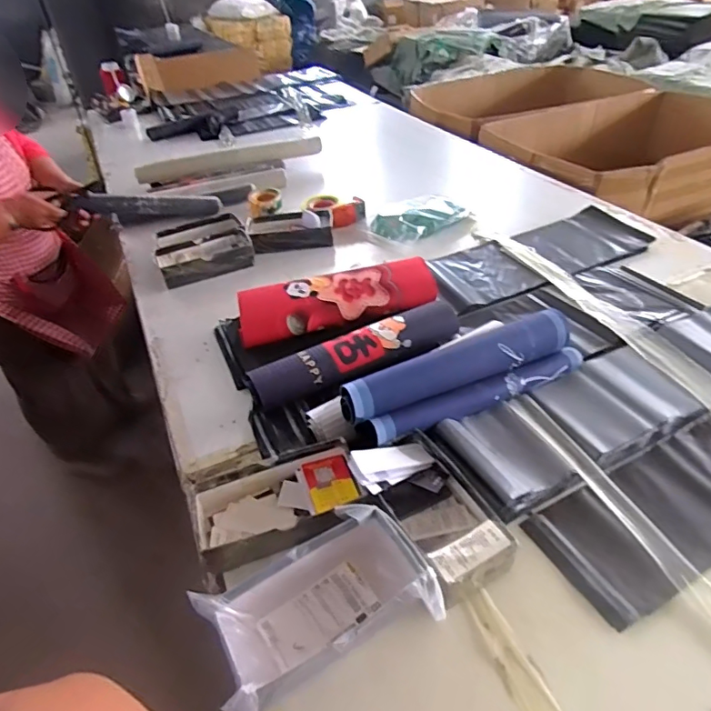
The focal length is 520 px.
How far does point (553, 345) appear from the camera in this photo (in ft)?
2.73

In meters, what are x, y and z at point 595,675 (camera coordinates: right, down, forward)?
(0.249, 0.332, 0.536)

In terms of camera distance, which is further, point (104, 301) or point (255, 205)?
point (104, 301)

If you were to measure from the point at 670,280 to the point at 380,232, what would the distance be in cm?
64.8

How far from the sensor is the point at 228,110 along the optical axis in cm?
216.2

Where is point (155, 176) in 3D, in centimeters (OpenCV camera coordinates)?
(-59.3, -53.0, 153.0)

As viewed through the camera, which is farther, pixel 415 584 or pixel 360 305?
pixel 360 305

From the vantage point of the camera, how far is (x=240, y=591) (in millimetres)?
577

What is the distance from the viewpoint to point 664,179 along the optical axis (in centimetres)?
161.7

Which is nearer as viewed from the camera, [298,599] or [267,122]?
[298,599]

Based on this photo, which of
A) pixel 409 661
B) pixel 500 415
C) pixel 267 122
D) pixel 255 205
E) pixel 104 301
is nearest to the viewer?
pixel 409 661

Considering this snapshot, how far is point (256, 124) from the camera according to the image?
2.06 m

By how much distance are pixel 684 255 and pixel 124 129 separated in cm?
197.1

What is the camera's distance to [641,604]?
1.907 feet

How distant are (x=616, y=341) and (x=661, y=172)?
39.17 inches

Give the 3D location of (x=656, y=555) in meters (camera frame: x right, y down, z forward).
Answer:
(0.363, 0.240, 0.621)

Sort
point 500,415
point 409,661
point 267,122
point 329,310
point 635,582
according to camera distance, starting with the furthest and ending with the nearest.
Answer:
1. point 267,122
2. point 329,310
3. point 500,415
4. point 635,582
5. point 409,661

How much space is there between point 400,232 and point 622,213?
58.4 centimetres

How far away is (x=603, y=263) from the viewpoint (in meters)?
1.15

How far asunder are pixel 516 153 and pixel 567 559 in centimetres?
152.0

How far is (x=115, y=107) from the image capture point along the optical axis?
2.12 meters

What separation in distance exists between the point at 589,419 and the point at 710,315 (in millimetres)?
388

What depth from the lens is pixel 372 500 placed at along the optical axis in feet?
2.13
